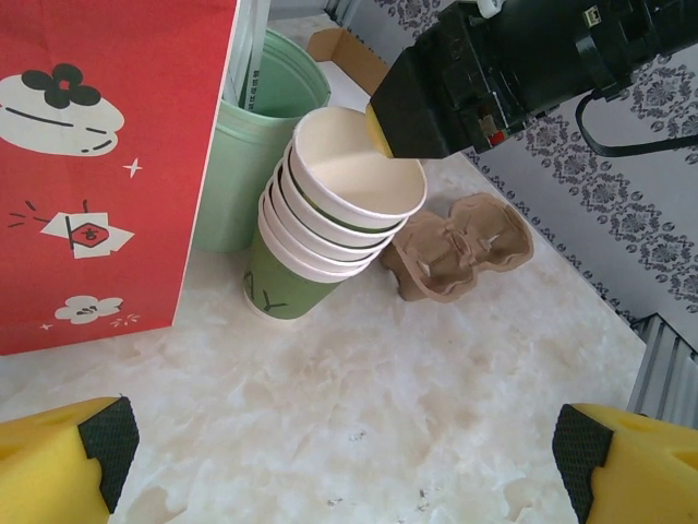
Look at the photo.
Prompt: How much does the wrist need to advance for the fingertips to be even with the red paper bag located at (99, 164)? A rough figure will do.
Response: around 11 centimeters

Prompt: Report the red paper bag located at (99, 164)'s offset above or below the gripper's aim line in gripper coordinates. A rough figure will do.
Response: up 3 centimeters

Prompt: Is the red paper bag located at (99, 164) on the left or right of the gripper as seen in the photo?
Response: left

